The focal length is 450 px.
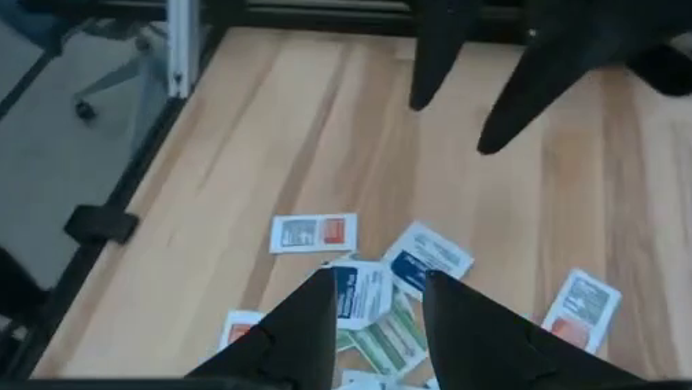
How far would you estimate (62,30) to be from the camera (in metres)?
1.083

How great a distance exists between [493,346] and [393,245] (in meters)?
0.249

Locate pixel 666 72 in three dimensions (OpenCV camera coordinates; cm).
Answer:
(13.9, -5.3, 19.6)

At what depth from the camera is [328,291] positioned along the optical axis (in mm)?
91

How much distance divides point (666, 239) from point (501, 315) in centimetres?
28.9

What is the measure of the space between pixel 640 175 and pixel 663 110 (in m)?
0.071

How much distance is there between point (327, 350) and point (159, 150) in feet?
1.171

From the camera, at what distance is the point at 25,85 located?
1.835 metres

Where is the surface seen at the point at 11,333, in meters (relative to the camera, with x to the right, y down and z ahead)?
(-0.231, 0.095, 0.298)

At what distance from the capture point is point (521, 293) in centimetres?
29.0

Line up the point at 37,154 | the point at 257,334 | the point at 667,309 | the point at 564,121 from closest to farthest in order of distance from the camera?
the point at 257,334 < the point at 667,309 < the point at 564,121 < the point at 37,154

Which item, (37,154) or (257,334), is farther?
(37,154)

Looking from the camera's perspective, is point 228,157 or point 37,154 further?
point 37,154

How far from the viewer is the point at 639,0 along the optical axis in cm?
14.3

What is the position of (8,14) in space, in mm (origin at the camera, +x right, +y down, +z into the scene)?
(-855, -457, 1121)

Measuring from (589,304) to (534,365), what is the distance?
0.836 ft

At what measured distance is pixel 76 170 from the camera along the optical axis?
5.044 ft

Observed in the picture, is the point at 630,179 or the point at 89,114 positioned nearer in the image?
the point at 630,179

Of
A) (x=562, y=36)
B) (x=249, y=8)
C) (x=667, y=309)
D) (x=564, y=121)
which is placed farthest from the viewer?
(x=249, y=8)

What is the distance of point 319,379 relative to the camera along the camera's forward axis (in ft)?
0.250

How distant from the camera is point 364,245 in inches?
12.64

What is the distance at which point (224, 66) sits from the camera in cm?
44.6

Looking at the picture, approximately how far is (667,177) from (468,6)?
27.1cm
